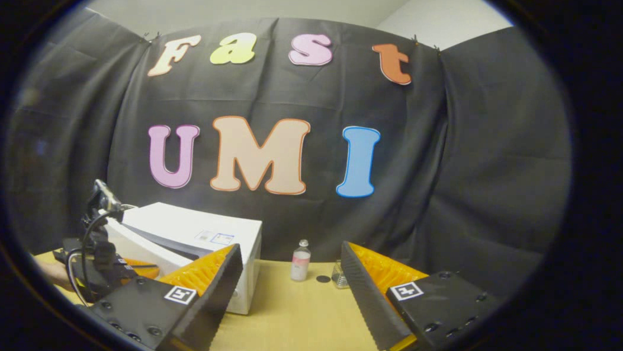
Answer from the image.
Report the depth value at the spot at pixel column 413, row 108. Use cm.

70.6

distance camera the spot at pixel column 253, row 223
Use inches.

22.9

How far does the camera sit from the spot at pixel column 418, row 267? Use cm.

71.4

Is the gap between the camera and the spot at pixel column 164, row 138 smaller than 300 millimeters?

no

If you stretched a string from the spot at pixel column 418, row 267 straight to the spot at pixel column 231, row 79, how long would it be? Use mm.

1280

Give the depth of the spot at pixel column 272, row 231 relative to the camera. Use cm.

71.5

